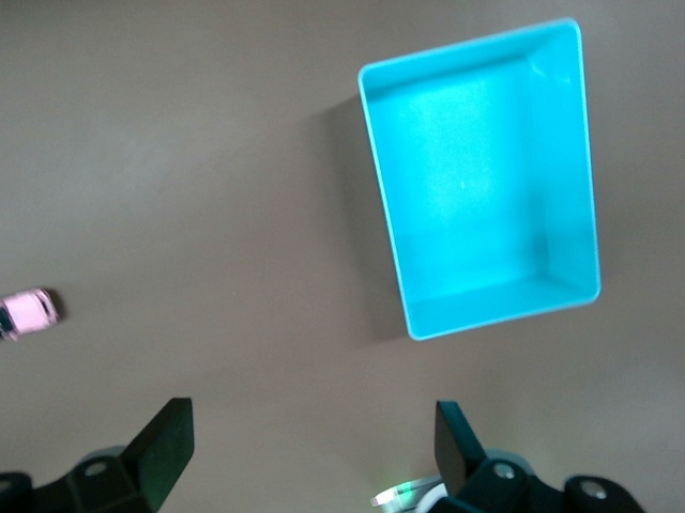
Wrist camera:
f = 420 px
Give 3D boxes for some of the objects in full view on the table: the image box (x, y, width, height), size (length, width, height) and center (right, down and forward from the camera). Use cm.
- blue plastic bin: [359, 19, 241, 321]; [33.1, 23.8, 9.4]; [17.2, -8.6, 52.5] cm

